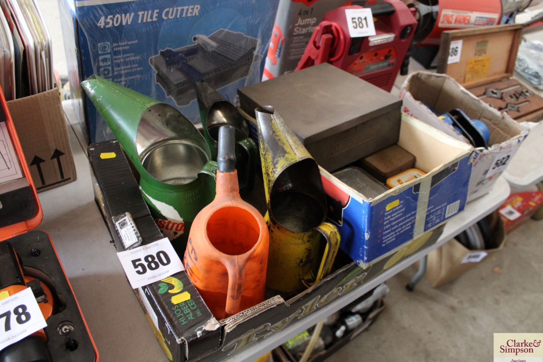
Prompt: What's your best estimate of how long the grey metal box lid is?
a. 607 millimeters
b. 320 millimeters
Response: b.

Prompt: What's your best estimate of how long the orange plastic oil jug near (228, 243) is?
a. 190 millimeters
b. 289 millimeters
c. 439 millimeters
d. 667 millimeters
Response: b.

Prompt: The blue and white cardboard box near (404, 200) width?
a. 935 millimeters
b. 511 millimeters
c. 279 millimeters
Response: c.

